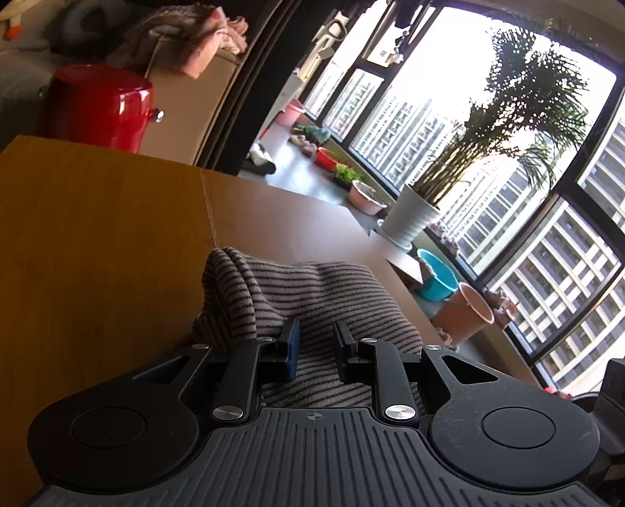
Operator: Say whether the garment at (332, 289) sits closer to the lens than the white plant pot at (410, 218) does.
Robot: Yes
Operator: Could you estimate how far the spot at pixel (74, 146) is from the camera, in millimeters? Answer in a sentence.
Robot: The spot at pixel (74, 146) appears at a camera distance of 237 millimeters.
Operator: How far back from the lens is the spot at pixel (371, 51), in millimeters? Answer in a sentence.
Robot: From the lens, the spot at pixel (371, 51) is about 2722 millimeters away.
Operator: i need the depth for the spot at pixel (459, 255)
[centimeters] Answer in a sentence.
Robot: The spot at pixel (459, 255) has a depth from the camera of 196.1 centimeters.
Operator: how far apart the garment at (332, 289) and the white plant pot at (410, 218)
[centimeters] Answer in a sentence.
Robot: The distance from the garment at (332, 289) to the white plant pot at (410, 218) is 179.0 centimeters.
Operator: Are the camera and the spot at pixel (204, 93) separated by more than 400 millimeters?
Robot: Yes
